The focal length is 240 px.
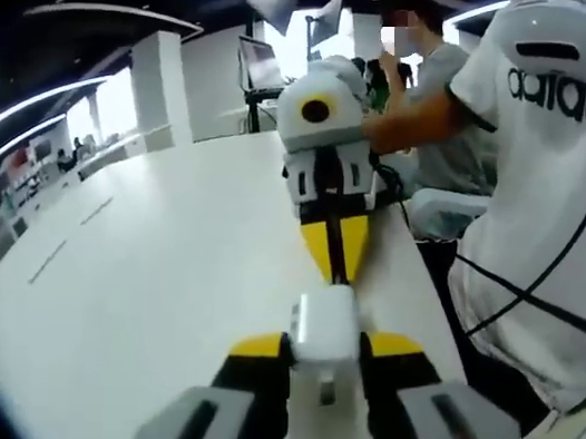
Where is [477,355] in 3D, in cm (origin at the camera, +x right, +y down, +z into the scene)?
(21.6, 16.7, 18.0)

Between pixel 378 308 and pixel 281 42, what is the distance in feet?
15.529

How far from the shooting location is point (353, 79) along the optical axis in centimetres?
18.2

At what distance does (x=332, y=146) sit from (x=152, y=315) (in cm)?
22.3

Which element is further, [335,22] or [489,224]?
[335,22]

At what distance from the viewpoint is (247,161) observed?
47.5cm

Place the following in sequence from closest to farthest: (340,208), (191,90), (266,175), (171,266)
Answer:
(340,208) < (171,266) < (266,175) < (191,90)

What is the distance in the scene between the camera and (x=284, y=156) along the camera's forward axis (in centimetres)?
22.6

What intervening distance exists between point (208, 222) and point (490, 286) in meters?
0.358

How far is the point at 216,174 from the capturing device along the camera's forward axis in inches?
16.81

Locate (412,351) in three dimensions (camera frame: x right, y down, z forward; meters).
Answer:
(0.049, 0.056, 0.077)

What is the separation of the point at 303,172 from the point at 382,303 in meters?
0.131

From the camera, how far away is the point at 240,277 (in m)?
0.189

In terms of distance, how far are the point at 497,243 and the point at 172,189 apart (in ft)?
1.703

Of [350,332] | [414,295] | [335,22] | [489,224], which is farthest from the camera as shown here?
[335,22]

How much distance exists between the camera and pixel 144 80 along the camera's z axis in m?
3.110

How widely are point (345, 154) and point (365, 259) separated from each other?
9.7cm

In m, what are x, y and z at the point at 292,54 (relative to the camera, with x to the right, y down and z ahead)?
(-0.107, -3.059, 3.565)

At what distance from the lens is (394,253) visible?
0.625ft

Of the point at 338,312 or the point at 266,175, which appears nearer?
the point at 338,312

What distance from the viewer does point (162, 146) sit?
3486 mm

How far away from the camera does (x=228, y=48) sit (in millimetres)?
3725

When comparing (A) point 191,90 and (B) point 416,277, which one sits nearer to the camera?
(B) point 416,277
